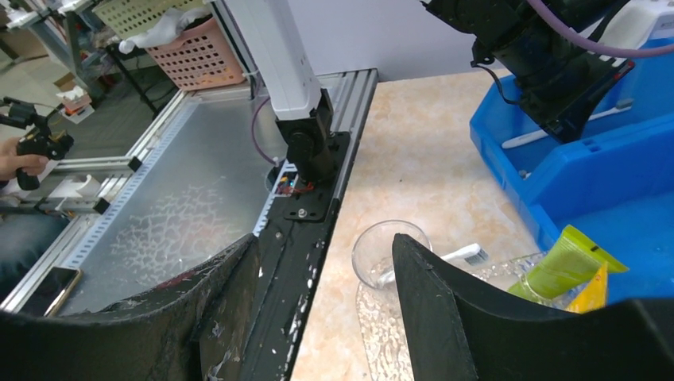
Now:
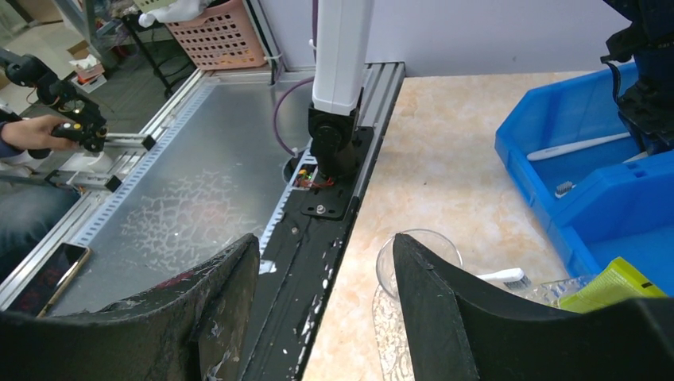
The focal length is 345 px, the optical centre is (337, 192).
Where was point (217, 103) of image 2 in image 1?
[200, 121]
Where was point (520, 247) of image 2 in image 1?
[491, 232]
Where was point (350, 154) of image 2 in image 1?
[327, 158]
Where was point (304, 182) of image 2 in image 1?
[285, 189]
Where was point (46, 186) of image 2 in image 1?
[35, 214]
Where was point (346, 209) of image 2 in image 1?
[327, 211]
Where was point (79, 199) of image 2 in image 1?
[68, 224]
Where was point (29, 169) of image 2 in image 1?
[17, 199]
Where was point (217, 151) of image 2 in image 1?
[201, 166]
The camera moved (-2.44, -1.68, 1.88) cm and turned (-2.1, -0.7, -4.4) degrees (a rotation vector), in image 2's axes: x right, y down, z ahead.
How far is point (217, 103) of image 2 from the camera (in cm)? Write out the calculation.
Match in image 1: (200, 121)
Lens distortion: small
With the camera's turn undone = (200, 121) rotated by (2.1, 0.7, 4.4) degrees = (210, 98)
Shift in x = 210 - 217 = -7 px, too small to triangulate
Estimated depth: about 80.9 cm
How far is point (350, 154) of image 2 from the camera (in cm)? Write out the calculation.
Match in image 1: (327, 158)
Lens distortion: small
With the camera's turn undone = (327, 158) rotated by (2.1, 0.7, 4.4) degrees = (334, 145)
Shift in x = 334 - 350 = -16 px
Pixels from centre = 334 - 337 = -3 px
Depth = (focal length * move right - pixels from centre * move ahead) / shift = (345 * (-2.44) - (-3) * 1.88) / (-16) = (-841.8 - (-5.64)) / (-16) = -836.16 / (-16) = 52.3 cm
